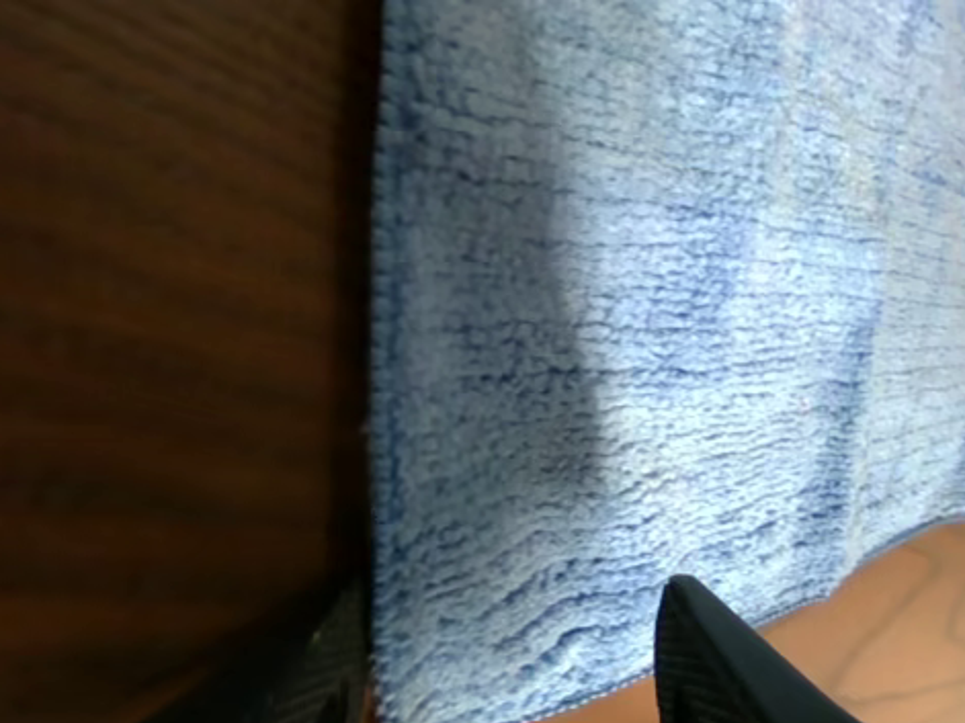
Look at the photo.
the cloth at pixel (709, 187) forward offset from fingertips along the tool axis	6.0 cm
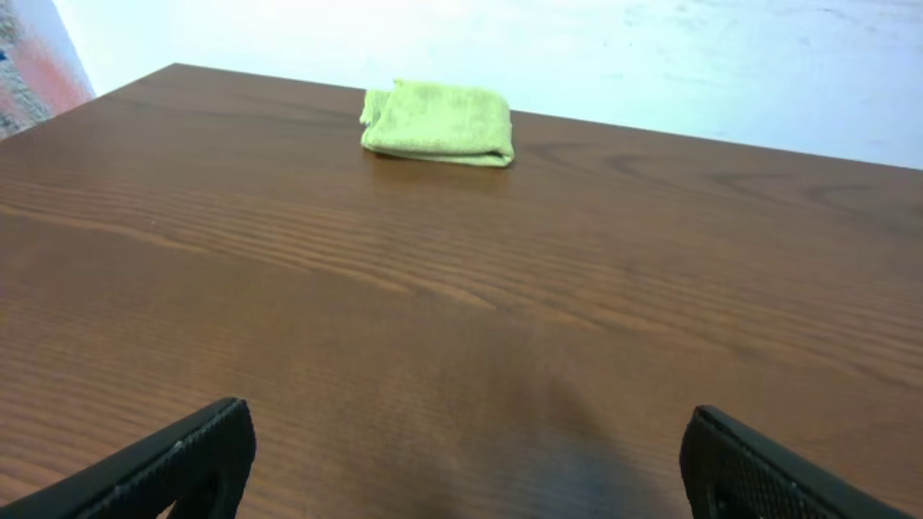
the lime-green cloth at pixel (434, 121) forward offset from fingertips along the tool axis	41.6 cm
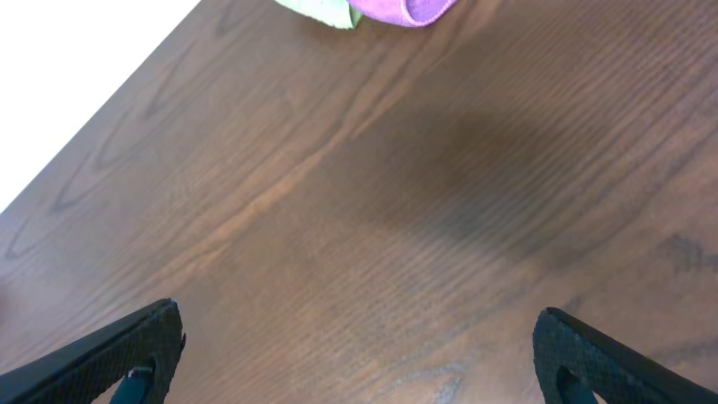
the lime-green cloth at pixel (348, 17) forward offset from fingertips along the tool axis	28.0 cm
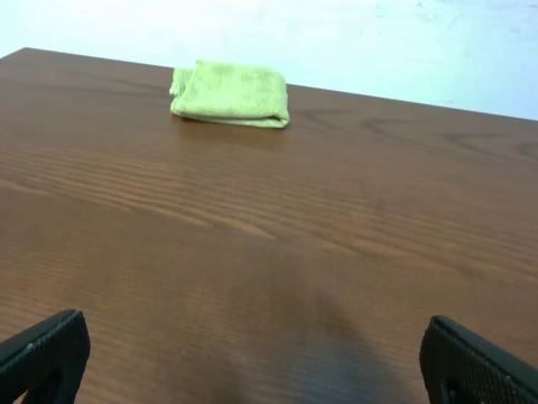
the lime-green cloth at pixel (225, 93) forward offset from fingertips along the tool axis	41.3 cm
